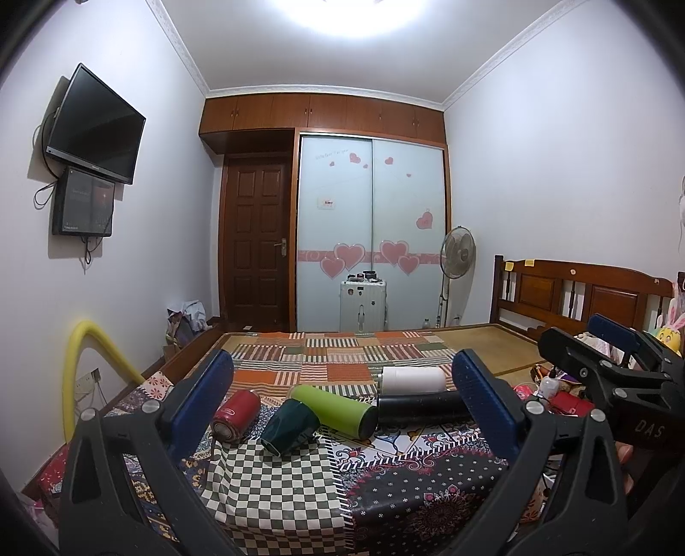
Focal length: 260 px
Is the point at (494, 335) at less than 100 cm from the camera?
No.

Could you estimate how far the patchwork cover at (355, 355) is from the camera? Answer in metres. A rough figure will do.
About 1.25 m.

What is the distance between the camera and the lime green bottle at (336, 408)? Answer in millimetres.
About 404 mm.

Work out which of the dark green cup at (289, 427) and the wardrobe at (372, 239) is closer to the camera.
The dark green cup.

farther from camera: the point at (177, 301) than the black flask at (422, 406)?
Yes.

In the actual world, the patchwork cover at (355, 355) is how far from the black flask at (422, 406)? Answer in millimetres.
About 862 mm.

